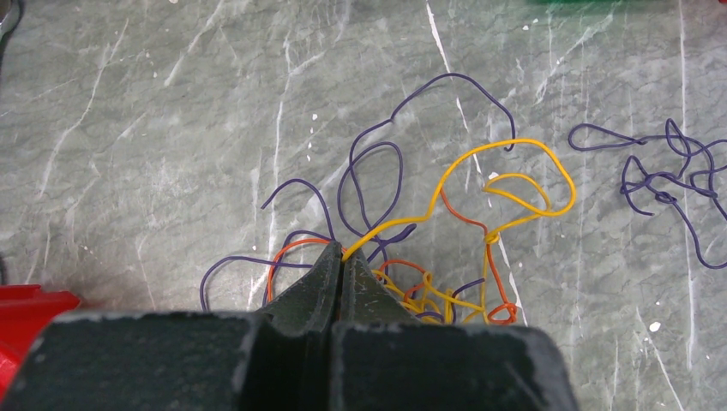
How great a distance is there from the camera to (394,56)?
264mm

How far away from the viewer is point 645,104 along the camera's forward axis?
0.271 metres

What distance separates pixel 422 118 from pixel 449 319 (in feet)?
0.442

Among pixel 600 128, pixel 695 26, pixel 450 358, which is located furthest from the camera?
pixel 695 26

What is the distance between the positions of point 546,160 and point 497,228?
62mm

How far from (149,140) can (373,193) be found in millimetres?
150

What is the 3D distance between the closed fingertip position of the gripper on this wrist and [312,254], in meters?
0.088

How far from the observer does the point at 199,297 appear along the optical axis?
22.3cm

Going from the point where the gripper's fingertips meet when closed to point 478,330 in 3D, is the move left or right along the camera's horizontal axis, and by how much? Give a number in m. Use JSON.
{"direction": "right", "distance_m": 0.017}

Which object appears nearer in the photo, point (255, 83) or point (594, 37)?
point (255, 83)

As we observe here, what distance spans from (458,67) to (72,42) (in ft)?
0.873

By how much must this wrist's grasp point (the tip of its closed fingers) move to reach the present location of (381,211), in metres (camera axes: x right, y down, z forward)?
(0.019, -0.015, 0.092)

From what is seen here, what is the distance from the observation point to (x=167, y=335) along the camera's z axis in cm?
3.3

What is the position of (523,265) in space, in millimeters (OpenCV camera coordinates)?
(105, 37, 241)

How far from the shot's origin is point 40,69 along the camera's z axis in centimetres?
24.2

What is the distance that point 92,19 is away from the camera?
25.2cm

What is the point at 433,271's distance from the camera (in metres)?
0.236

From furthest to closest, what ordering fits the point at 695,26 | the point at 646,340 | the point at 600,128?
1. the point at 695,26
2. the point at 600,128
3. the point at 646,340

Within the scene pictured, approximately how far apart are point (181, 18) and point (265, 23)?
58mm

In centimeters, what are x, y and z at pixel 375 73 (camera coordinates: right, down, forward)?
(0.9, -9.5, 26.0)

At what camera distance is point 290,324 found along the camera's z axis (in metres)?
0.072

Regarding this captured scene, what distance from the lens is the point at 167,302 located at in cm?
22.1

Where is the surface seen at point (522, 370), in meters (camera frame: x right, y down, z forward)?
(0.014, 0.014, 0.031)

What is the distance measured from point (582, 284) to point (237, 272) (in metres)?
0.223

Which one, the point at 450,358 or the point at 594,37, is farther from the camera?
the point at 594,37

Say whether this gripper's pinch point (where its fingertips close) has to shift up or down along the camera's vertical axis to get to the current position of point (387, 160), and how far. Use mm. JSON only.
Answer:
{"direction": "up", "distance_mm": 49}

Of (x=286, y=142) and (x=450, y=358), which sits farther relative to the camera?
(x=286, y=142)
